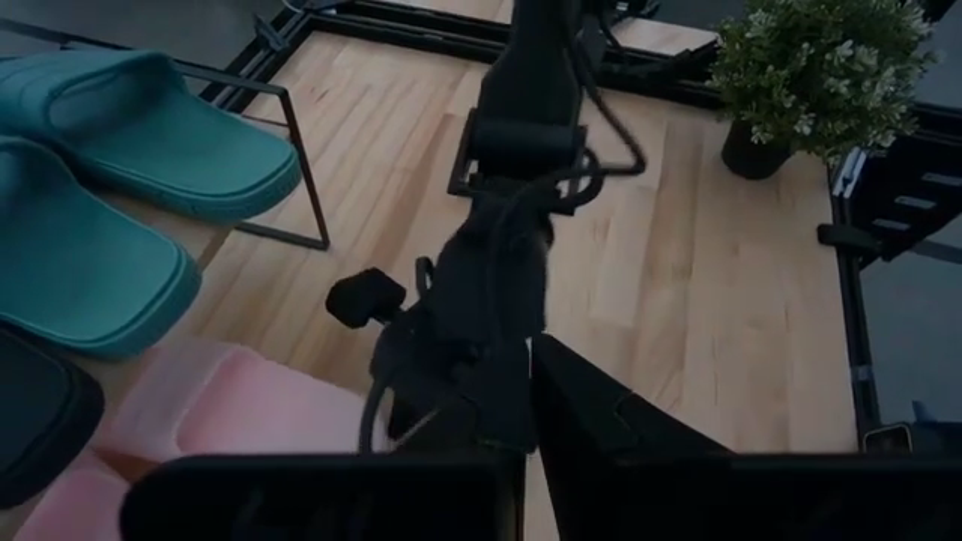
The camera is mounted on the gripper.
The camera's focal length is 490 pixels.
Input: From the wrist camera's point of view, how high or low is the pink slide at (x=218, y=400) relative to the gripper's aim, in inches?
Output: 7.5 inches down.
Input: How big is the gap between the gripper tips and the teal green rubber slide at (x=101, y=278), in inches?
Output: ~11.1 inches.
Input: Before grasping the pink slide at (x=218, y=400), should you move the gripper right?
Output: No.
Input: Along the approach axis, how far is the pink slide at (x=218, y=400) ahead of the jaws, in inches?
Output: ~10.2 inches.
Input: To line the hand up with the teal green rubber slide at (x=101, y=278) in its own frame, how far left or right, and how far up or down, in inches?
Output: 9.0 inches left; 1.6 inches down.
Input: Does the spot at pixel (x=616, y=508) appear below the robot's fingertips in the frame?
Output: Yes.
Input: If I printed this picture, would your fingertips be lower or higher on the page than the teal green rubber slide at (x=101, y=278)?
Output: Lower.
